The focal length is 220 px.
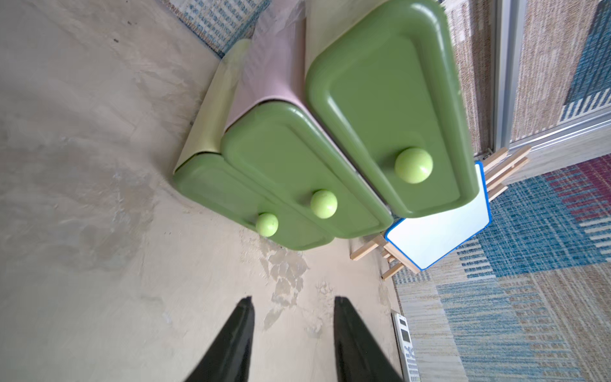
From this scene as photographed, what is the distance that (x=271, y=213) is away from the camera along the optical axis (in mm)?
223

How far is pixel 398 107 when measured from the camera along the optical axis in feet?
0.42

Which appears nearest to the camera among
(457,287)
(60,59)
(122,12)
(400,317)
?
(60,59)

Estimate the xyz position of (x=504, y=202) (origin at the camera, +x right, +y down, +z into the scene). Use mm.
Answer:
(557, 30, 636)

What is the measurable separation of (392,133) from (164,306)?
8.09 inches

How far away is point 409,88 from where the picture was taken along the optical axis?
0.386 feet

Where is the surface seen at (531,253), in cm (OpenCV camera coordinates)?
(56.3, 14.5, 57.2)

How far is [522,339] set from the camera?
1.750 ft

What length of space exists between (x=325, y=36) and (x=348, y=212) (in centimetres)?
14.2

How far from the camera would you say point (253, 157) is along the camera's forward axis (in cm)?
15.7

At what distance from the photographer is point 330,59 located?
106 mm

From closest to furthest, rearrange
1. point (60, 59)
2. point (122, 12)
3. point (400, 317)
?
point (60, 59), point (122, 12), point (400, 317)

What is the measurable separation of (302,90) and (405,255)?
47.4 centimetres

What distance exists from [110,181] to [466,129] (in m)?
0.26

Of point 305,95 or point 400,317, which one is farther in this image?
point 400,317

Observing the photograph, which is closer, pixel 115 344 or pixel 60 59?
pixel 115 344

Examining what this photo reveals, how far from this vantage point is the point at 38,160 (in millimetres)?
133

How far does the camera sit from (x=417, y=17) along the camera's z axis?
0.305 ft

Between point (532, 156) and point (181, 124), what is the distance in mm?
870

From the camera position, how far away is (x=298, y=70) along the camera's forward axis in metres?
0.14

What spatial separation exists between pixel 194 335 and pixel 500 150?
1.795 feet

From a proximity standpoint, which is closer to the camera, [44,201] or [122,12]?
[44,201]

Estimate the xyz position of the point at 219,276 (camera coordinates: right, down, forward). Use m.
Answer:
(-0.085, 0.078, 0.210)
